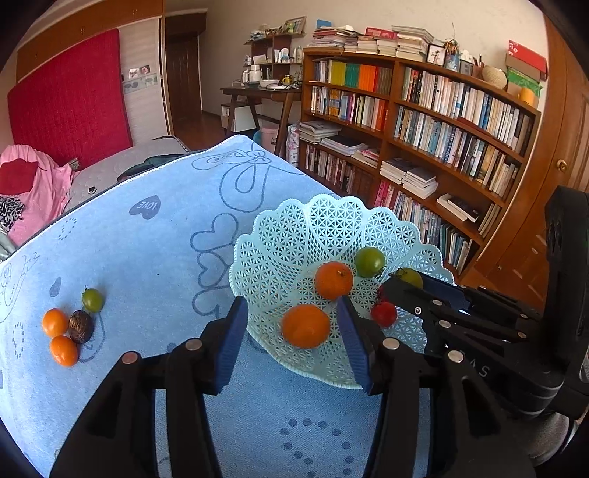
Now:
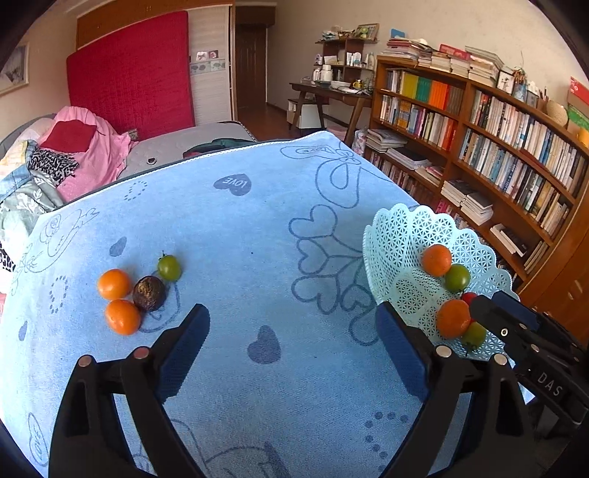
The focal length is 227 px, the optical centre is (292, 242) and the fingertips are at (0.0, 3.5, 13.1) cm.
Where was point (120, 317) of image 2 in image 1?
[61, 352]
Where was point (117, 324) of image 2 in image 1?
[60, 358]
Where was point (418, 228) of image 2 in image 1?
[319, 219]
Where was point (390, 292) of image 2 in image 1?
[288, 295]
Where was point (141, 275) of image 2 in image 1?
[73, 311]
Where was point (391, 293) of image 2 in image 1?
[289, 297]
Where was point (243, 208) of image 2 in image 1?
[152, 231]
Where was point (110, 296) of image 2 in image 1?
[53, 334]
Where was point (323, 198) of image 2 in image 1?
[226, 206]
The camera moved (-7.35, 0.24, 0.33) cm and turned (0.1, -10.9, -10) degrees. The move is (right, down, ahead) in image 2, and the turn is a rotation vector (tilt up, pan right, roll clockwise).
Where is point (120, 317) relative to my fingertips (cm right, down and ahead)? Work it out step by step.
In image 1: (61, 352)
Lens distortion: too large to triangulate
Estimated depth ≈ 16.7 cm
Right of the camera ≈ -16.9 cm
Down from the camera ≈ 7.4 cm
Offset = (right, down, depth) − fingertips = (-16.9, 7.4, 16.7) − (0.0, 3.5, 13.1) = (-16.9, 3.9, 3.6) cm
Between the fingers? no
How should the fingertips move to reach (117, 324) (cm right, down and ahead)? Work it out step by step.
In image 1: (60, 358)
Lens distortion: too large to triangulate
Estimated depth ≈ 16.5 cm
Right of the camera ≈ -17.4 cm
Down from the camera ≈ 8.1 cm
Offset = (right, down, depth) − fingertips = (-17.4, 8.1, 16.5) − (0.0, 3.5, 13.1) = (-17.4, 4.6, 3.4) cm
Between the fingers? no
